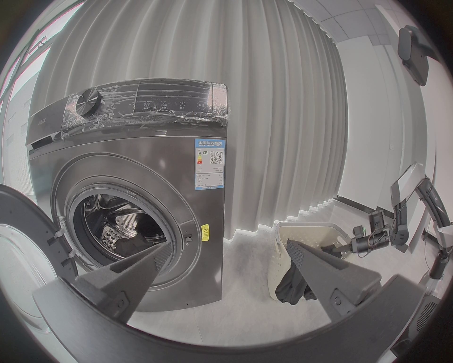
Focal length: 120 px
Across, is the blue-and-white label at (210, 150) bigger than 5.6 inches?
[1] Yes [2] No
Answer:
[2] No
